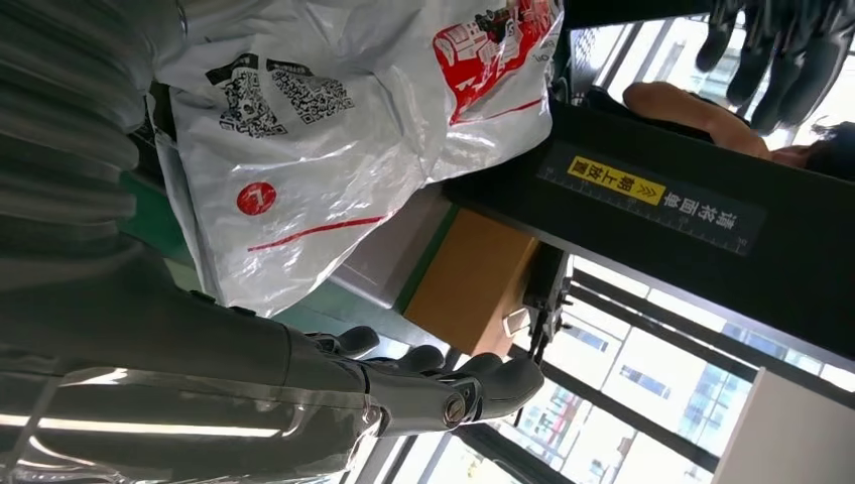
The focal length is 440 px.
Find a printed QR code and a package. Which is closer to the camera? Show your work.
Printed QR code: at (247, 118), depth ≈ 19.7 cm
Package: at (348, 101), depth ≈ 22.9 cm
Compare the depths: 19.7 < 22.9
Closer to the camera: printed QR code
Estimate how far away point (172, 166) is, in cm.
21.1
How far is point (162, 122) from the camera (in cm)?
19.9
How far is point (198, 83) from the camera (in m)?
0.188
